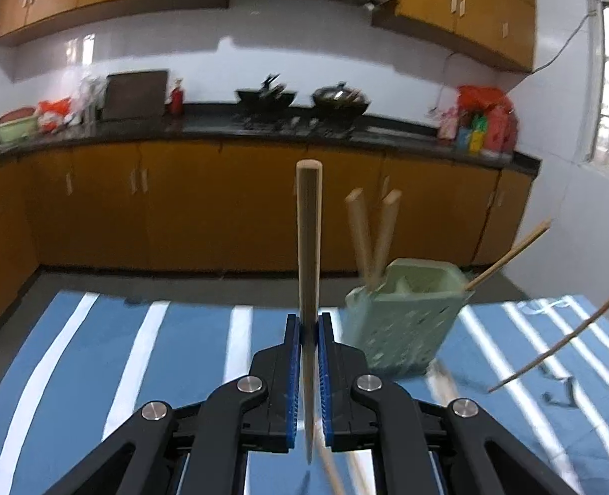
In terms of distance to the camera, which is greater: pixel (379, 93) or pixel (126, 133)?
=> Pixel (379, 93)
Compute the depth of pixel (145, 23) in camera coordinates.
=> 1.3 meters
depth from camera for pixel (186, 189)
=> 1.3 meters
